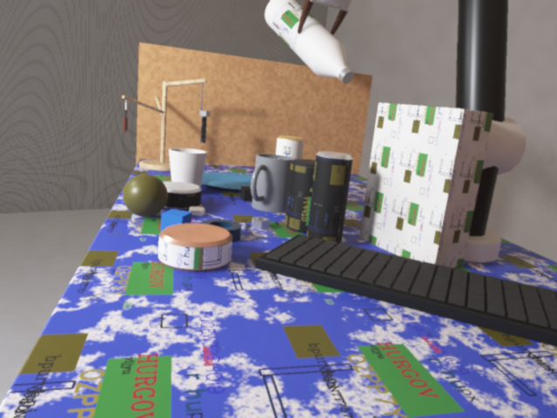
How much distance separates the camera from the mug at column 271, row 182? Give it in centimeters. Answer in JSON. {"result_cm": 79.4}
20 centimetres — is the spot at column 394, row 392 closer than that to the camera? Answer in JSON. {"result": false}
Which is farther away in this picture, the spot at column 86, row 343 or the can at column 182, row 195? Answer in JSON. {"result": "can at column 182, row 195"}
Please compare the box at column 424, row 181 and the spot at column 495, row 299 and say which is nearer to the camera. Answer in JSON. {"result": "spot at column 495, row 299"}
